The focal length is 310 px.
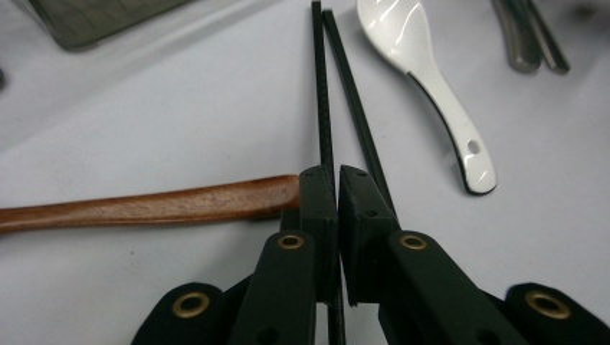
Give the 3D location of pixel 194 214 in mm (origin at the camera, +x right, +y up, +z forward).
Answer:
(-40, -16, 115)

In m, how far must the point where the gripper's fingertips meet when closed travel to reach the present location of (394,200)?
0.035

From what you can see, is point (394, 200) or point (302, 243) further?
point (394, 200)

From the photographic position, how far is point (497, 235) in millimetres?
129

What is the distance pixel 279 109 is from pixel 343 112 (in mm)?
31

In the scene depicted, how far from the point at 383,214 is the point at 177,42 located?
5.88 inches

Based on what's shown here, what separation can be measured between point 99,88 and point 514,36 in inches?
9.41

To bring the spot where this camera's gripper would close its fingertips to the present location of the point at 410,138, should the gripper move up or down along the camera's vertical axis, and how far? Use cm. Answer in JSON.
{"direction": "up", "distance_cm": 2.3}

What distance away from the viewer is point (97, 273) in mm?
106

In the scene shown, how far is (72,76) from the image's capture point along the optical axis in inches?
5.81

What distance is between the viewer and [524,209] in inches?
5.40

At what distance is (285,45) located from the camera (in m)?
0.175

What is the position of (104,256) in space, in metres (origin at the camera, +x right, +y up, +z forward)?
(-0.070, -0.030, 0.109)

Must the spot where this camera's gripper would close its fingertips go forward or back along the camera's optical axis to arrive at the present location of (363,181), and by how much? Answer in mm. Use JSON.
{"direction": "back", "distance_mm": 21}

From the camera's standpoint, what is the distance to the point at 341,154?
142mm

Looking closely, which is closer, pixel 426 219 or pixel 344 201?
pixel 344 201

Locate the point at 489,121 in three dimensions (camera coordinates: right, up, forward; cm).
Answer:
(9.8, 2.6, 16.2)

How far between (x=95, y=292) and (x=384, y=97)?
0.491ft

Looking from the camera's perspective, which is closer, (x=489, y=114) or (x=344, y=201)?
(x=344, y=201)

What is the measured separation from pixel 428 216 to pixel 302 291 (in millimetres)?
91

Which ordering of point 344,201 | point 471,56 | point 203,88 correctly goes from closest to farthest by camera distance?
point 344,201, point 203,88, point 471,56

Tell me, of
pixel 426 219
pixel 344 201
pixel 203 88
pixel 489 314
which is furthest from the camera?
pixel 203 88

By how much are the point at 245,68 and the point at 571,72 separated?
7.82 inches

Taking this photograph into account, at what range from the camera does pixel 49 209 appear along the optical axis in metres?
0.106

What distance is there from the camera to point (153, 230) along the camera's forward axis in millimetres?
115

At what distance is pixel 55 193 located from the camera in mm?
118

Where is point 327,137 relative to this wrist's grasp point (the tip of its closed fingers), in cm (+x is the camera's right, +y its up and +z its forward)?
(0.0, 2.3, 3.2)
